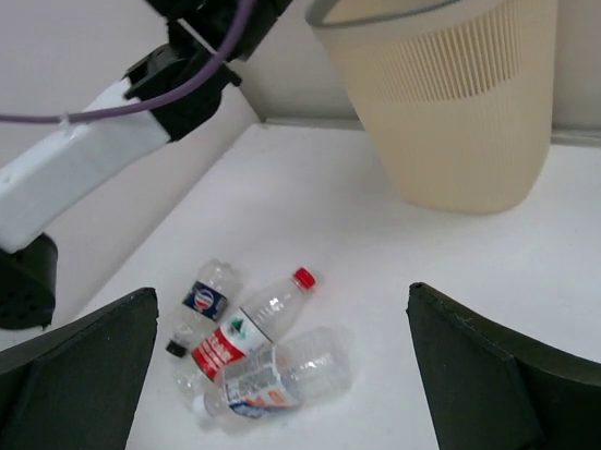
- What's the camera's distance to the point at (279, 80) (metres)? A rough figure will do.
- 0.96 meters
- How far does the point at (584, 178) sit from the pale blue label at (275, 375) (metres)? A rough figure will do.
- 0.46 meters
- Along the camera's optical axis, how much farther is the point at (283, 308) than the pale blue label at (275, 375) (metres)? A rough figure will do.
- 0.11 meters
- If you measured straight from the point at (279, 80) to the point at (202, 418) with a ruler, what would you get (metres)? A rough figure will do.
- 0.71 meters
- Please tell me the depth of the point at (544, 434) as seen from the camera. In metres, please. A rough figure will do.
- 0.07 meters
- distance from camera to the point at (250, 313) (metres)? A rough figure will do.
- 0.57 meters
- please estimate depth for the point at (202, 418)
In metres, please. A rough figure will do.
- 0.56 meters
